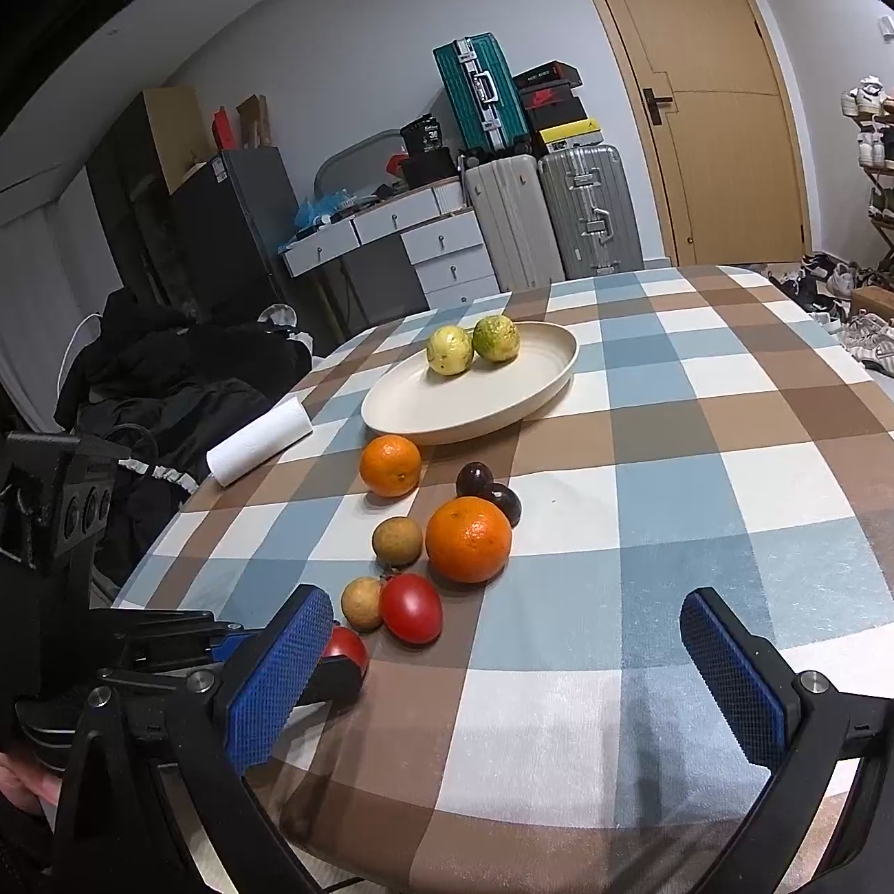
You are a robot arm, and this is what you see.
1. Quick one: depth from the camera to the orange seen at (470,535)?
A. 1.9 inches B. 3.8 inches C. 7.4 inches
C.
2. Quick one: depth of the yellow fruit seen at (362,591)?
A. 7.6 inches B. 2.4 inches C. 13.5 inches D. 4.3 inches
A.
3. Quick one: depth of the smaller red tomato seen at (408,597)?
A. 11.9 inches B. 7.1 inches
B.
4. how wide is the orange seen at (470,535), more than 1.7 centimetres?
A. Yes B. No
A.
